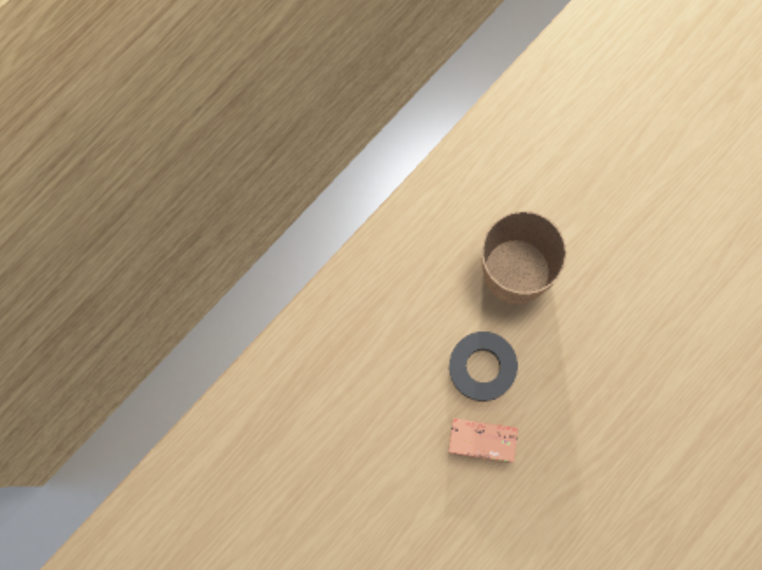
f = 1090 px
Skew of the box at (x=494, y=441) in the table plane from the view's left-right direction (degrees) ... 9
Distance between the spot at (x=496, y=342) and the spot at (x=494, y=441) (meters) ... 0.092
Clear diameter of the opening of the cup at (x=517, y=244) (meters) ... 0.073
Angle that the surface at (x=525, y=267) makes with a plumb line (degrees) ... 90
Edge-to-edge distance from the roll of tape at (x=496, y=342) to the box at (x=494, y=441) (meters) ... 0.021
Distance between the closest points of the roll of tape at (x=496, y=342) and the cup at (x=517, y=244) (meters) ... 0.033
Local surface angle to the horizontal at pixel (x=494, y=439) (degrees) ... 0
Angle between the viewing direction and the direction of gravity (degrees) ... 10
